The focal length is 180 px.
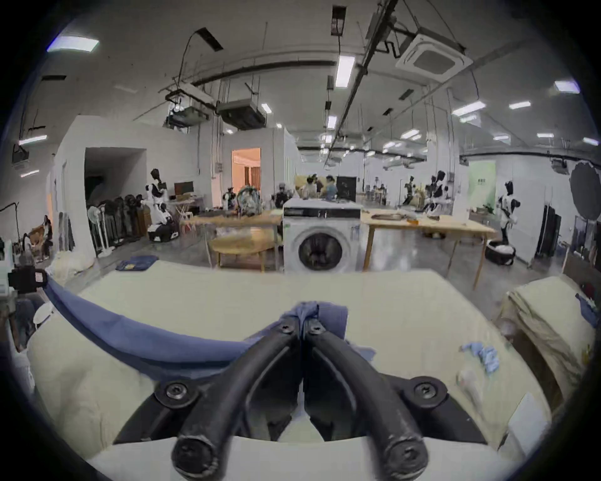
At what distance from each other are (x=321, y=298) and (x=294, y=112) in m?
9.482

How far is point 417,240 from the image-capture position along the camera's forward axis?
11.104 feet

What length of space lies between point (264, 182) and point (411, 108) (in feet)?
20.778

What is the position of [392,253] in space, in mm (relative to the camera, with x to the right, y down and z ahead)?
(1561, 223, 2747)

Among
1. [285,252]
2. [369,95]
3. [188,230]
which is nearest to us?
[285,252]

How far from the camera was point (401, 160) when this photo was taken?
6.638 m

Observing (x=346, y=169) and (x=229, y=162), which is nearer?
(x=229, y=162)

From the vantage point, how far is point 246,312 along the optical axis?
598 millimetres

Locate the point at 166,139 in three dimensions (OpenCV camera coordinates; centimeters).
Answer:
(-403.0, -302.8, 375.8)

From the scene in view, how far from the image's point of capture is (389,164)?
6.832 m

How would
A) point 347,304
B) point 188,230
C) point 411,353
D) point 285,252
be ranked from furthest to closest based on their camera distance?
1. point 188,230
2. point 285,252
3. point 347,304
4. point 411,353

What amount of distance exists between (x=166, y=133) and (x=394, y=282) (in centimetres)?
637.4

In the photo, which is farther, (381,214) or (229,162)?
(229,162)

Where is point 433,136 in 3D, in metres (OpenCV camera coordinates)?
(4.663, -3.658, 4.390)

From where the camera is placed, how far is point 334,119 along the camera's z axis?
5579mm

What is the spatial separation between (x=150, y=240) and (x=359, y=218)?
4362 millimetres

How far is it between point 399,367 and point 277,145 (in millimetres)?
6481

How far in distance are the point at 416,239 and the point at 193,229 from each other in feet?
17.646

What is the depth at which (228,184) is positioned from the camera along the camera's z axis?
19.777 feet

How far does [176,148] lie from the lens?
13.929 feet

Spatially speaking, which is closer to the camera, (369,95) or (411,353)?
(411,353)

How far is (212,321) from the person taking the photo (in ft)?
1.752

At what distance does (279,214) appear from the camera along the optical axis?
1568 mm
